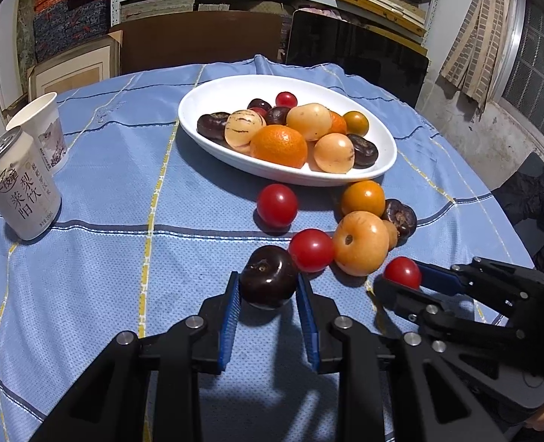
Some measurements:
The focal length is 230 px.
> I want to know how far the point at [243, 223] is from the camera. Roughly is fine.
It's roughly 0.17 meters from the lens.
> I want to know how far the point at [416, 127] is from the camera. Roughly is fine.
It's roughly 0.34 meters from the lens.
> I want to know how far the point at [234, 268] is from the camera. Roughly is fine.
It's roughly 0.15 meters from the lens.
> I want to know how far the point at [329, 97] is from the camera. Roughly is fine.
It's roughly 0.32 meters from the lens.
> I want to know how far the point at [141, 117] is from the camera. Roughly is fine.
It's roughly 0.26 meters from the lens.
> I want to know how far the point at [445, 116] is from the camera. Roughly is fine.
It's roughly 1.14 meters from the lens.
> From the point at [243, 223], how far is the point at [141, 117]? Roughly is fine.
My estimate is 0.23 meters.
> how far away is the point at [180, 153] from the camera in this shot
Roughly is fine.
Around 0.21 meters.
